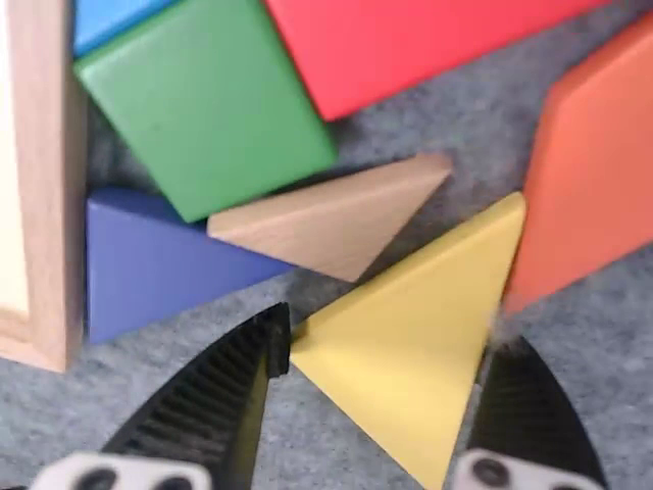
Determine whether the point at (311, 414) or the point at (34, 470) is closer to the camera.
The point at (311, 414) is nearer.
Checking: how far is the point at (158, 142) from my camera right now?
The camera is 9.4 centimeters from the point at (158, 142).
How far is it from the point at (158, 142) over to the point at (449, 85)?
It's about 5.9 centimeters.
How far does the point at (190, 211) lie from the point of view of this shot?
It's 10.2 centimeters away.
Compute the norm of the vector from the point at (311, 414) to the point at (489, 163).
Straight line: 9.7 centimeters.
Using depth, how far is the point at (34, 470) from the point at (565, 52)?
They're about 23.2 centimeters apart.
